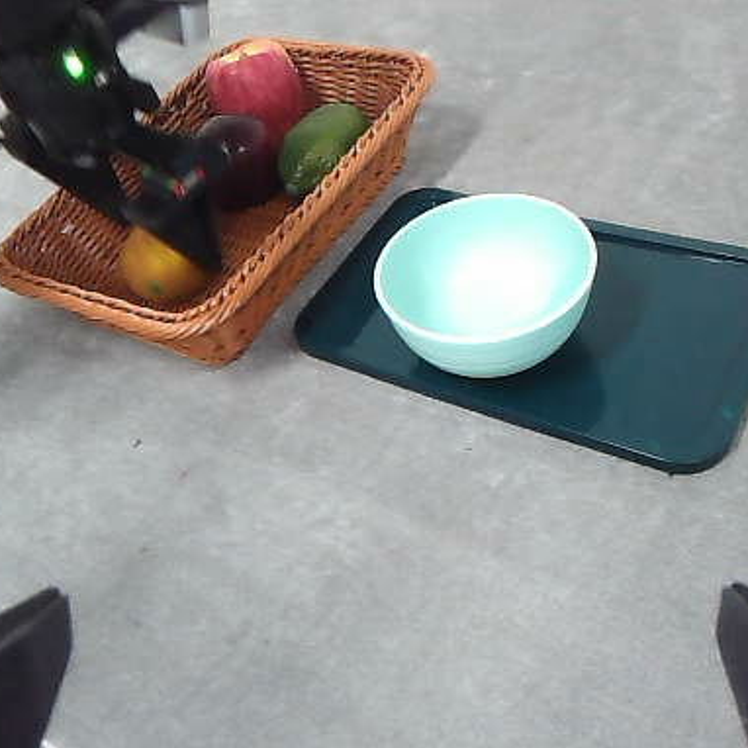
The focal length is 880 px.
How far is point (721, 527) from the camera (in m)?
0.411
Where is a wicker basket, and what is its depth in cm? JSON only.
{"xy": [57, 259], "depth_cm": 59.2}
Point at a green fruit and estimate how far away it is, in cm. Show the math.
Location: (324, 136)
Edges: (282, 178), (354, 106)
Size in pixels = √((354 - 282)² + (178 - 106)²) = 102 px
Real size ≈ 7.1 cm
Depth = focal length × real size / size in pixels = 880 × 7.1 / 102 = 61.3 cm
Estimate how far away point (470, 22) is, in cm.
76.9
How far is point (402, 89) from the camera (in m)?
0.632
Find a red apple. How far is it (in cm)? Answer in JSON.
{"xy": [253, 81], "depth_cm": 62.6}
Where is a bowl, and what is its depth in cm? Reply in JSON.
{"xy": [484, 279], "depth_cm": 52.2}
